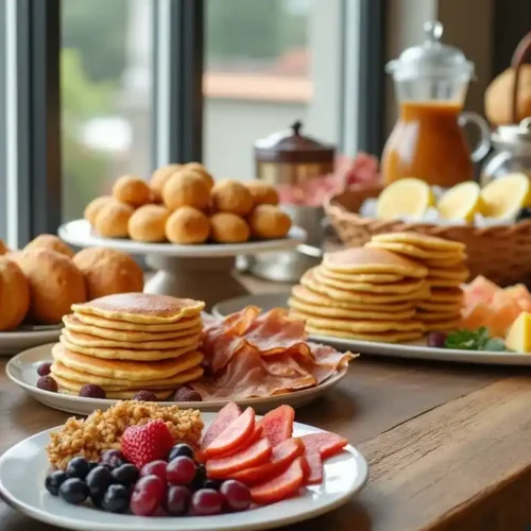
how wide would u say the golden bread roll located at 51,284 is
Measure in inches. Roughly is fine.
Roughly 3in.
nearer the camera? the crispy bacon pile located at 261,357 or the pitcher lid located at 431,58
The crispy bacon pile.
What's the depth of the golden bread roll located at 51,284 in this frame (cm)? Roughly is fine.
Roughly 160cm.
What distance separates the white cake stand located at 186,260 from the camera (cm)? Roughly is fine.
Roughly 184cm.
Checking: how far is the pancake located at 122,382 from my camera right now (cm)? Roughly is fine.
Roughly 140cm.
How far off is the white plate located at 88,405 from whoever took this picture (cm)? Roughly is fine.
Roughly 139cm.
